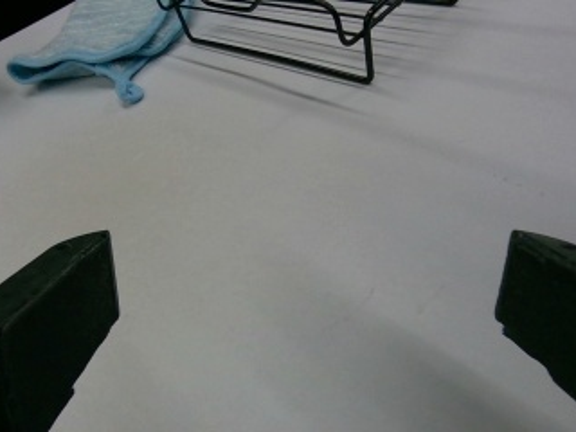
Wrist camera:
Input: Compute the norm of the vector from pixel x=71, y=29 to the towel at x=99, y=42. [inches] Number only.
Output: 3.0
Input: Please determine how far apart pixel x=162, y=389 and pixel x=355, y=125 are. [inches] Number only.
Output: 6.5
Input: Is the camera more than 6.2 in away from pixel x=562, y=362?
Output: No
Input: how about the towel at x=99, y=42, is it farther than 20 in from the camera
Output: No
